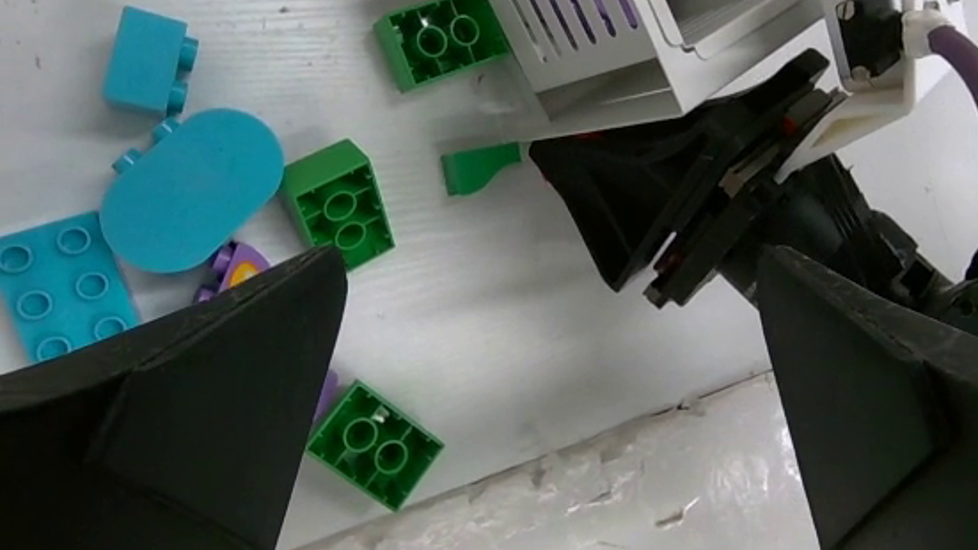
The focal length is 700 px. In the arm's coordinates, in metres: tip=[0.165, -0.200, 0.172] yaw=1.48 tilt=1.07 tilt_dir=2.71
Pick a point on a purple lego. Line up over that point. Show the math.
Purple lego: pixel (235, 263)
Spot straight below the gripper: (363, 254)
Error right in the image: about -0.050 m
Error up in the image: about -0.003 m
Image right, in the arm's axes = (cos(yaw), sin(yaw)) = (cos(1.48), sin(1.48)) = (0.091, 0.996)
Image up, in the arm's axes = (-sin(yaw), cos(yaw)) = (-0.996, 0.091)
Move = error right * image right + error up * image up = -0.050 * (0.091, 0.996) + (-0.003) * (-0.996, 0.091) = (-0.002, -0.050) m
Goal = tip + move = (0.165, -0.200) + (-0.002, -0.050) = (0.163, -0.250) m
Distance to move = sqrt((-0.002)^2 + (-0.050)^2) = 0.050 m
Lined up already (within 0.02 m)? 0.050 >= 0.02, so no
